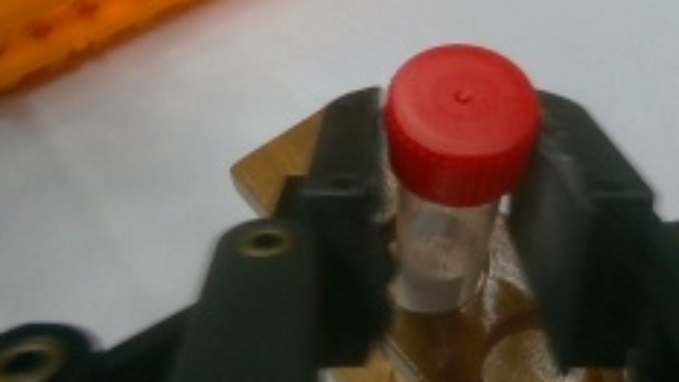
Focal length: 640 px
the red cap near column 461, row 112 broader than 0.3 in yes
